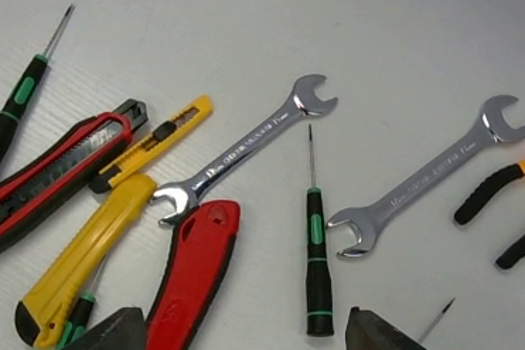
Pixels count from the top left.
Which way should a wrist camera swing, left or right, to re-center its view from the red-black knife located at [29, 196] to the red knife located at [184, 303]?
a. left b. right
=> b. right
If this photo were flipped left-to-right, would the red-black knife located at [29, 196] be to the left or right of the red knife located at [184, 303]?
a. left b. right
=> b. right
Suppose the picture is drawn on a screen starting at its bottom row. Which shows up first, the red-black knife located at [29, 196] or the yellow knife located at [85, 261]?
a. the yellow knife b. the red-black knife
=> a. the yellow knife
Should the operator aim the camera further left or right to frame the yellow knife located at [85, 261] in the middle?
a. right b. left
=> b. left
